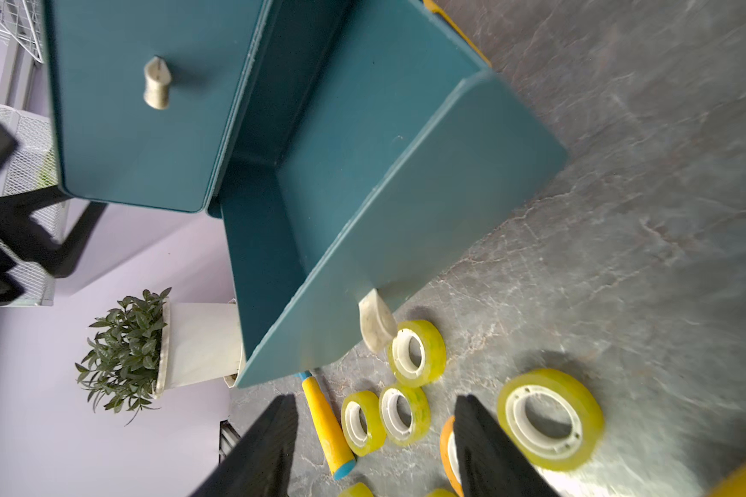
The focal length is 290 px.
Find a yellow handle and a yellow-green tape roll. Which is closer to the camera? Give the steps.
Yellow handle: pixel (340, 457), depth ≈ 28.6 cm
Yellow-green tape roll: pixel (414, 375), depth ≈ 22.3 cm
Compare the depths: 22.3 < 28.6
Closer to the camera: yellow-green tape roll
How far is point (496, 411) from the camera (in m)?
0.19
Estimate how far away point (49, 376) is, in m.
0.51
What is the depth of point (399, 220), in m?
0.09
